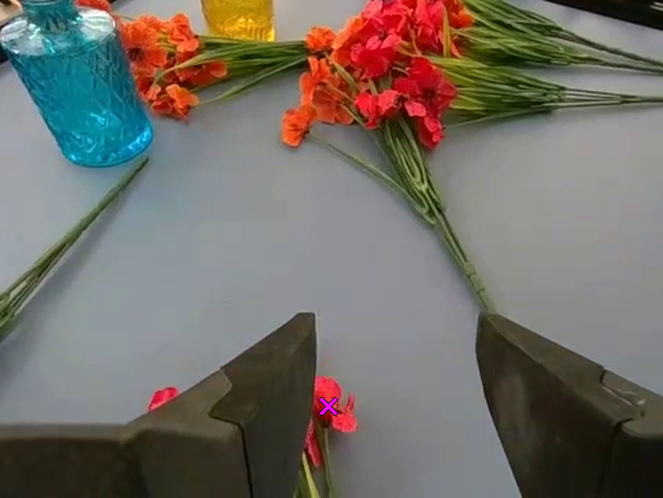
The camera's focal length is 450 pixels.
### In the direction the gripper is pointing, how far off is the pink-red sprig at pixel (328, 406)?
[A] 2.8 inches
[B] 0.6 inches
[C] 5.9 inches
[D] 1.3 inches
[A] 2.8 inches

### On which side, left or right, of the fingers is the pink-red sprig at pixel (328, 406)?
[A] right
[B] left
[B] left

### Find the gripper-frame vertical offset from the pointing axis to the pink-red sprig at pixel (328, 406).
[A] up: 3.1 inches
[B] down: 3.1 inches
[B] down: 3.1 inches

